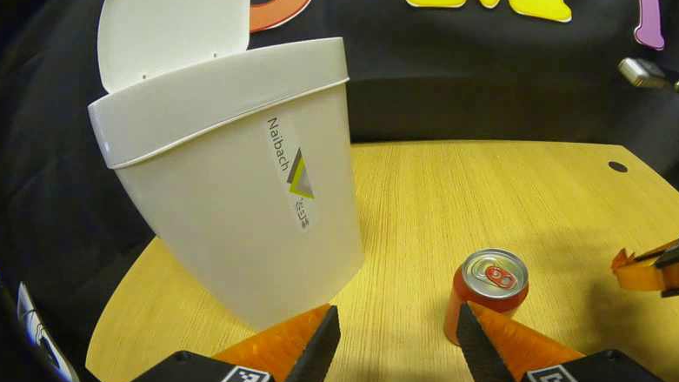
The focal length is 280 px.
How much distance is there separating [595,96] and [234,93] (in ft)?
2.22

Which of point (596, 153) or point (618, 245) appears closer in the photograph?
point (618, 245)

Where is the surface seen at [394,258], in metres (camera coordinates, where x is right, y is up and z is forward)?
(0.067, -0.097, 0.339)

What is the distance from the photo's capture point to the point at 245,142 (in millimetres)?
163

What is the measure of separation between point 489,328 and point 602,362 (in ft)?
0.20

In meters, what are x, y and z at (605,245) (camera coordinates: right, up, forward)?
(0.364, -0.089, 0.247)

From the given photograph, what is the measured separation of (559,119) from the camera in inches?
18.06

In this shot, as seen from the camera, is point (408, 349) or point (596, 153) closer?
point (408, 349)

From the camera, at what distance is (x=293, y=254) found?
0.765 feet

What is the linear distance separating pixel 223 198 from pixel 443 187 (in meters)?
0.38

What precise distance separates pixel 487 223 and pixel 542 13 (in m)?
0.48

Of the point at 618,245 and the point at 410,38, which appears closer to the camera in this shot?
the point at 618,245

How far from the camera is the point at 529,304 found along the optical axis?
0.23 meters

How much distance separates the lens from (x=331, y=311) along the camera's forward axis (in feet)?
0.45

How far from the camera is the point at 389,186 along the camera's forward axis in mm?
479

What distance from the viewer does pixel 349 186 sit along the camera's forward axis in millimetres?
269

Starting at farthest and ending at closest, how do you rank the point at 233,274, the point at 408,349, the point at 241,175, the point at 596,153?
the point at 596,153 > the point at 408,349 > the point at 233,274 > the point at 241,175

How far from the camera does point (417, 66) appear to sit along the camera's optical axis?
1.486 ft

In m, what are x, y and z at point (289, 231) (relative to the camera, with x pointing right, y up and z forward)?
(-0.042, -0.037, 0.221)

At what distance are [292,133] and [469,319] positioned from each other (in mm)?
171

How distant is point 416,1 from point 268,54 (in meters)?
0.41

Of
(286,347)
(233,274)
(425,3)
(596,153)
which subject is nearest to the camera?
(286,347)

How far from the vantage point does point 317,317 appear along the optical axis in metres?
0.13
